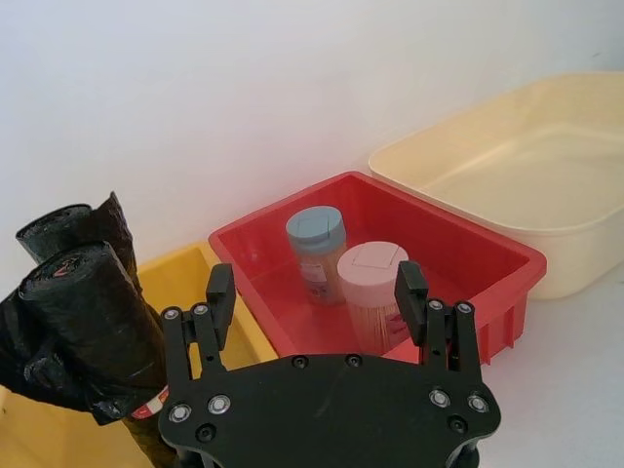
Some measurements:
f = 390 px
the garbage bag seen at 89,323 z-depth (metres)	0.189
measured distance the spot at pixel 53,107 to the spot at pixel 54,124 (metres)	0.015
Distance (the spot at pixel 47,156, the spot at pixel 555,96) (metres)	0.676
